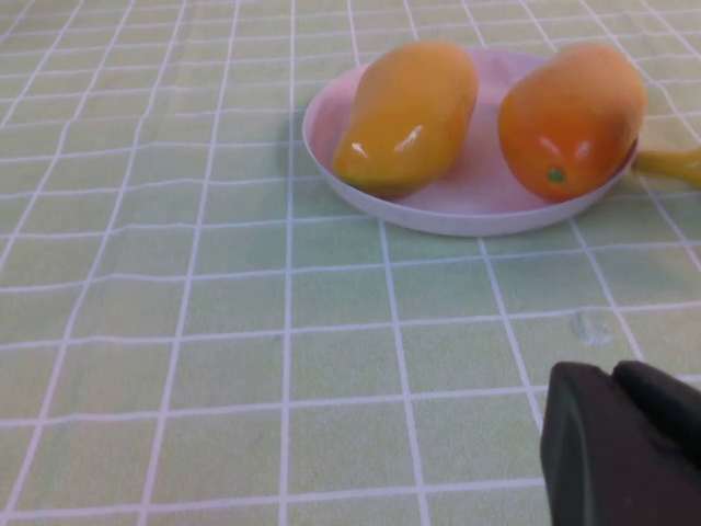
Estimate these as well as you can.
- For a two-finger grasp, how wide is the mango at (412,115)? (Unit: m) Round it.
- It measures about 0.06 m.
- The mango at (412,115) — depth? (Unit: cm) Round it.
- It's about 33 cm away.
